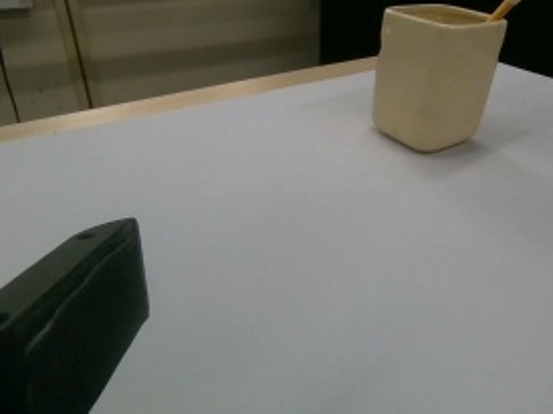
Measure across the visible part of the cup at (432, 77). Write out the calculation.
Actual span: about 9.8 cm
Endpoints: (378, 64), (488, 91)
Span in the image = sqrt((488 - 378)^2 + (91 - 64)^2) = 113 px
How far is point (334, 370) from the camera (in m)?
0.202
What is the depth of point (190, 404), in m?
0.185
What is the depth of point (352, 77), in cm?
56.1
